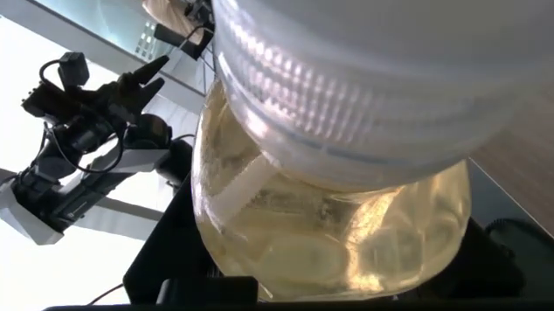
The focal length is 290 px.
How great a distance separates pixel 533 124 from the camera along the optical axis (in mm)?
353

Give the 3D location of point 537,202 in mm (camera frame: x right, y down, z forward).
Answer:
(292, 53, 320)

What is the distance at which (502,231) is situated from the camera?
337 mm

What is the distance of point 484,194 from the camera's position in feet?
1.201

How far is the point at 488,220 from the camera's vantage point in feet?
1.161

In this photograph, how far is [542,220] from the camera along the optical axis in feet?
1.020

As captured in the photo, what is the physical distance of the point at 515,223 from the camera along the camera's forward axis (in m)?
0.329

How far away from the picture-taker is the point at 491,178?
36.4cm

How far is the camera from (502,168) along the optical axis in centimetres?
35.9

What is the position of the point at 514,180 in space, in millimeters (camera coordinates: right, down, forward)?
(286, 30, 344)

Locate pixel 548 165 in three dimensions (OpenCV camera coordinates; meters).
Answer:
(0.310, 0.012, 0.326)

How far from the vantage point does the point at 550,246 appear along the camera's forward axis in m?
0.300
